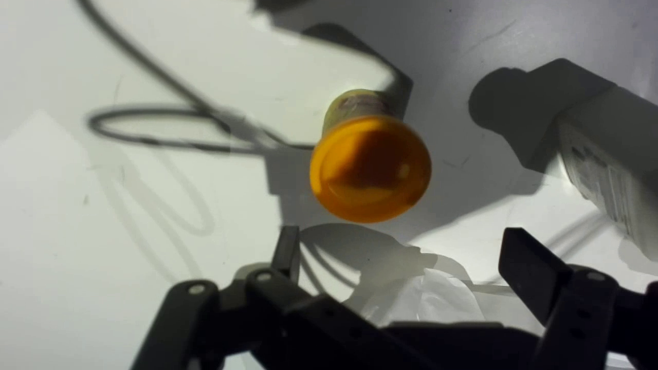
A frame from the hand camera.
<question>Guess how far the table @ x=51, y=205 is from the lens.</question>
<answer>~24.0 centimetres.</answer>
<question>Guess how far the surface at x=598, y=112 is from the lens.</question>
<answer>~18.6 centimetres.</answer>
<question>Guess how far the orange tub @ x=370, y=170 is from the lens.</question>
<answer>~15.3 centimetres.</answer>
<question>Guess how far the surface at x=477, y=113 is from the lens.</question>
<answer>~20.5 centimetres.</answer>
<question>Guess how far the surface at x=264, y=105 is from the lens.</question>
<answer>~20.2 centimetres.</answer>
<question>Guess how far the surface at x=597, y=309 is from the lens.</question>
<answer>~9.2 centimetres.</answer>
